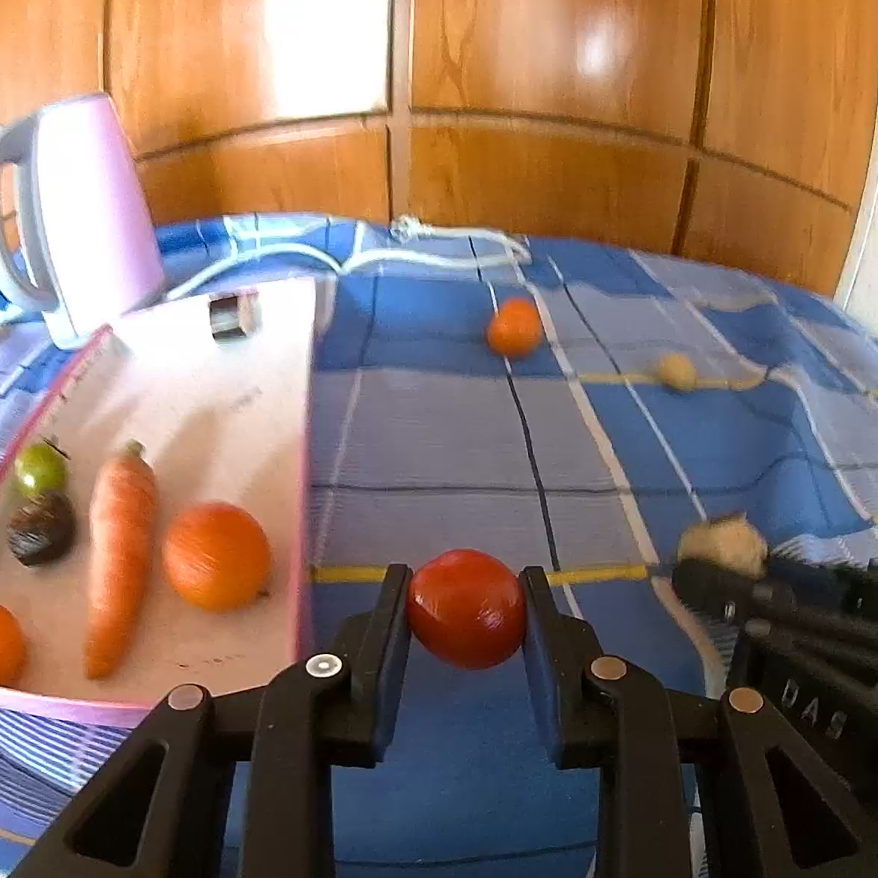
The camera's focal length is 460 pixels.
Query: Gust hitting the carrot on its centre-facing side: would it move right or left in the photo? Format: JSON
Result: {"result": "left"}
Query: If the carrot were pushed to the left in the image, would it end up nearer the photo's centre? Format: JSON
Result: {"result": "no"}
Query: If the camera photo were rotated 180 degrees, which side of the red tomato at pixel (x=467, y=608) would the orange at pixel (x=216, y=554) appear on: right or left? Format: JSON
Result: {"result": "right"}
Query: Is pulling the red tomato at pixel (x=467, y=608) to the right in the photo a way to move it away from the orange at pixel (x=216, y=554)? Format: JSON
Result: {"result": "yes"}
